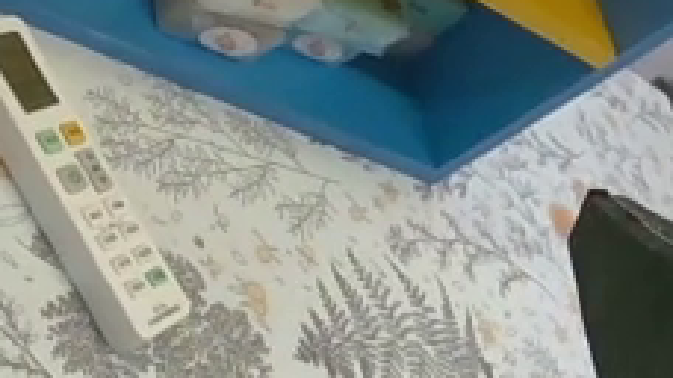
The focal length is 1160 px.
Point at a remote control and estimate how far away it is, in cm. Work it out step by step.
Pixel: (131, 290)
Edges: (27, 200), (101, 156)
Apparent size = sqrt((101 - 27)**2 + (200 - 156)**2) = 86 px
True size ~ 3.6 cm
Distance from the camera = focal length * true size / apparent size = 1160 * 3.6 / 86 = 48.6 cm
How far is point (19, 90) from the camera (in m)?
0.479
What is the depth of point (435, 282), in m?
0.648
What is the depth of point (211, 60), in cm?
59.2
